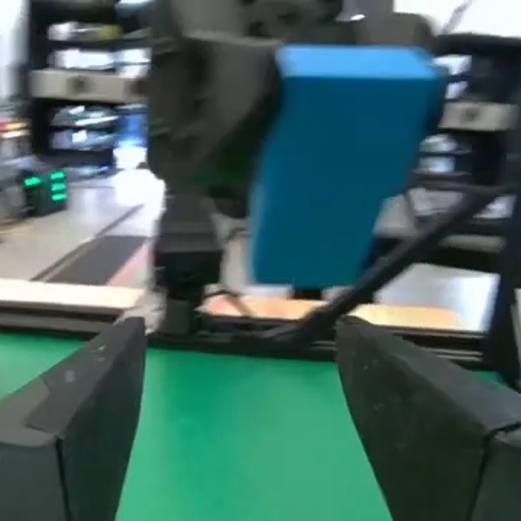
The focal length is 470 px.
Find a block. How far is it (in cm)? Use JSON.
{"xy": [346, 159], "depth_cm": 10.7}
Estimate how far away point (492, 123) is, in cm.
17.4
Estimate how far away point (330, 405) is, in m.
0.449
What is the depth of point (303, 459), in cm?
38.7
